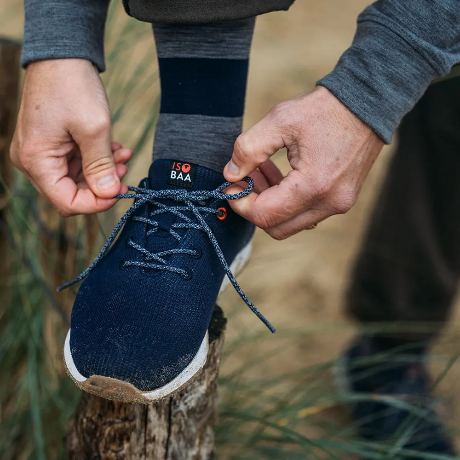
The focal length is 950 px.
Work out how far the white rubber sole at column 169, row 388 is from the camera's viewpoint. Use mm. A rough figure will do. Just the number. 698
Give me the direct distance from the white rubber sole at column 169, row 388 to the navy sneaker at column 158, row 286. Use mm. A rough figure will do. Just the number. 76
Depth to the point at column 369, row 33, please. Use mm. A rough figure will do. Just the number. 724
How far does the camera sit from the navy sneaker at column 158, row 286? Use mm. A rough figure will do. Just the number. 715
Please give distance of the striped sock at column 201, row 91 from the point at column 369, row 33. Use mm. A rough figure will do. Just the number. 150
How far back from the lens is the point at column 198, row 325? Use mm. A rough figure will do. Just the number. 716
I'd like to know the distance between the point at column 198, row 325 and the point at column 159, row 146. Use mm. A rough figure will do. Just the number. 173
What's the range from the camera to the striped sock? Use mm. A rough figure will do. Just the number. 791
